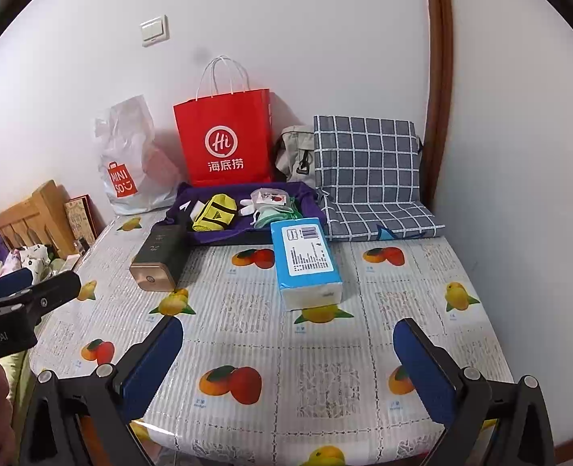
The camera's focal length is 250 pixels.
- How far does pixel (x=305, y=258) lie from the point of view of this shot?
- 0.37m
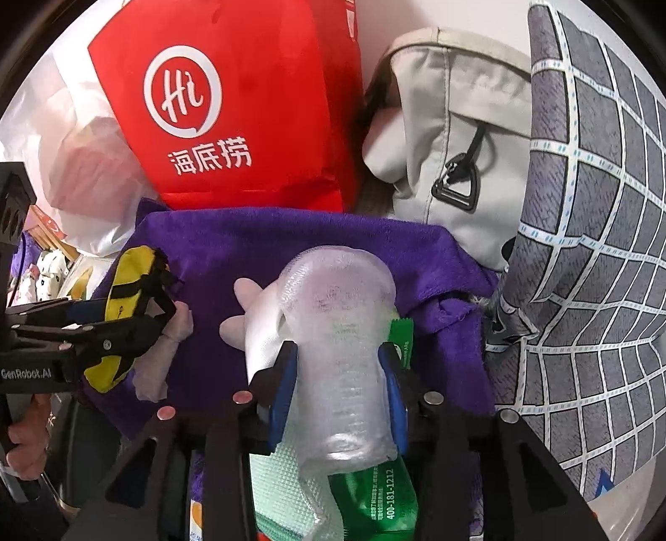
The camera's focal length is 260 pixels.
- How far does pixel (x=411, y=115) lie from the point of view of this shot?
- 0.15m
